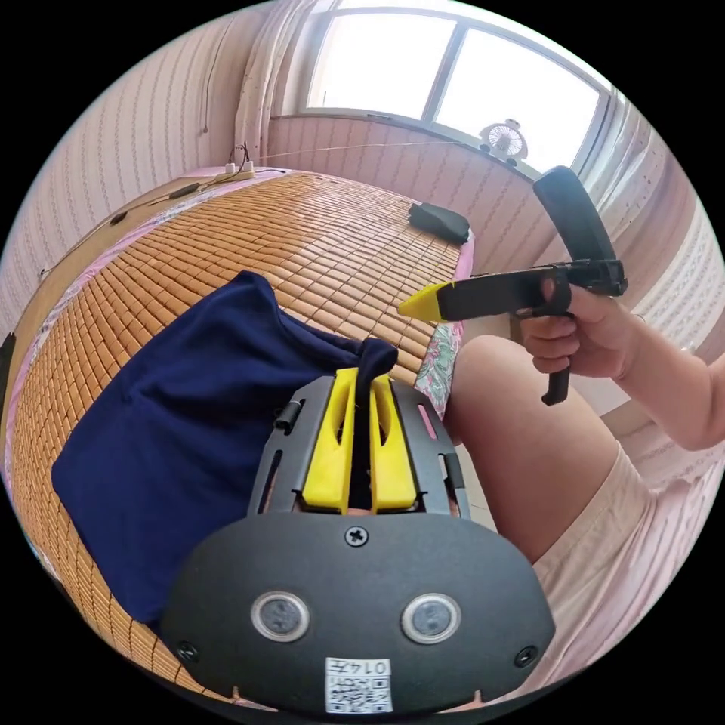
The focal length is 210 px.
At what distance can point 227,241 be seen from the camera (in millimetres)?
335

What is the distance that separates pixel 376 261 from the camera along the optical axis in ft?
1.194

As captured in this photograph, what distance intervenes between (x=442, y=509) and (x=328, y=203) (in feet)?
2.308

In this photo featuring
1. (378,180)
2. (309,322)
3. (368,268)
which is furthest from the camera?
(378,180)

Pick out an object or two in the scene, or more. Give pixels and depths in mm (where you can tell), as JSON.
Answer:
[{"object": "bamboo mat", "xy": [318, 242], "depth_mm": 365}, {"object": "power strip", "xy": [235, 173]}, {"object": "small fan", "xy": [506, 140]}, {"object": "dark folded cloth", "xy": [439, 221], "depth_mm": 462}, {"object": "dark blue t-shirt", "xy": [181, 422]}]

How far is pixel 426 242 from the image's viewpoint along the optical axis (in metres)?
0.456

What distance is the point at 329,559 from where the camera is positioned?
0.128ft

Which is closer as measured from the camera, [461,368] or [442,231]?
[461,368]

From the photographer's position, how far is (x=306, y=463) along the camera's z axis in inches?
2.69

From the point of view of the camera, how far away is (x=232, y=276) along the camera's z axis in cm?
28.1

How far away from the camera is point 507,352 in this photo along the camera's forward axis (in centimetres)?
26.0

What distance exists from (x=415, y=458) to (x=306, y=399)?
5.4 cm

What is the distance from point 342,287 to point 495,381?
10.00 inches

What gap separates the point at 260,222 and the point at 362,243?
0.830 ft

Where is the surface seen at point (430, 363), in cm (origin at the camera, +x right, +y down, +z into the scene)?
(8.6, -0.8, 27.4)

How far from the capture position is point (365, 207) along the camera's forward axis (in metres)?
0.526

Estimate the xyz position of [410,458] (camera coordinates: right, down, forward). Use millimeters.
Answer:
(16, 32, 73)

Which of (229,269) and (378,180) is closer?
(229,269)
